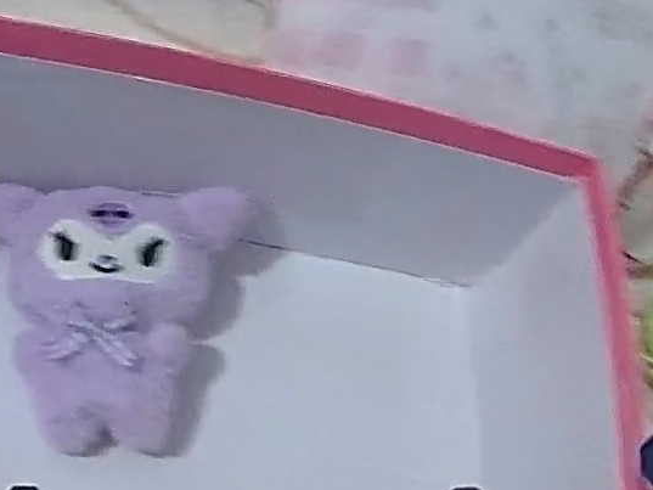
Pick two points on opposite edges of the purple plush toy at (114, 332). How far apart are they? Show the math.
Real size ≈ 9.5 cm
Opposite edges: (113, 437), (117, 189)
Apparent size = √((117 − 113)² + (437 − 189)²) = 248 px
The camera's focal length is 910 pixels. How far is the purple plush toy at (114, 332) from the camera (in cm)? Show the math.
Distance from the camera = focal length × real size ÷ apparent size = 910 × 9.5 ÷ 248 = 34.9 cm
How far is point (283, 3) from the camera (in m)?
0.37
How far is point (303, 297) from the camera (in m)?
0.39
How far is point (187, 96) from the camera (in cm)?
30.9
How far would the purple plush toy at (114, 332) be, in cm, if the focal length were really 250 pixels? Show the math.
Distance from the camera = focal length × real size ÷ apparent size = 250 × 9.5 ÷ 248 = 9.6 cm
